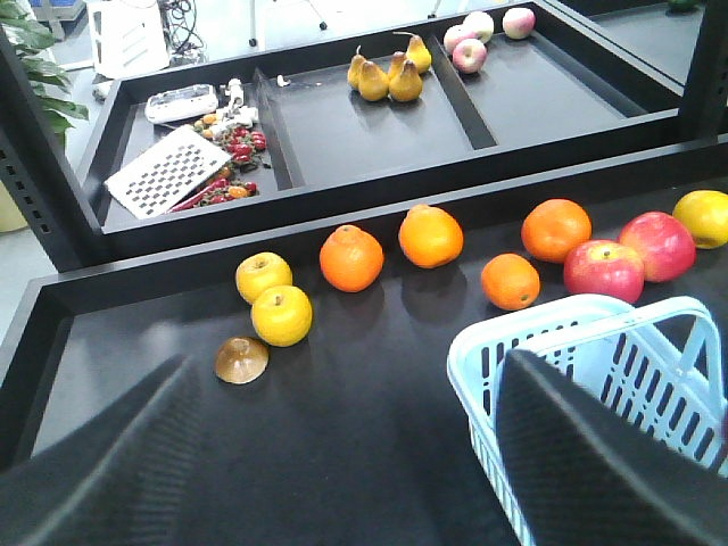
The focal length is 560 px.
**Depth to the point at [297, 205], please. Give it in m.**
0.937m

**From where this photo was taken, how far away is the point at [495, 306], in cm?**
77.0cm

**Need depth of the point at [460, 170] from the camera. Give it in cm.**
95.0cm

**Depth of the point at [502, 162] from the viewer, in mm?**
956mm

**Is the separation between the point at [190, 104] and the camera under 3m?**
Yes

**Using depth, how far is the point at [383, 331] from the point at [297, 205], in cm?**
28.9cm

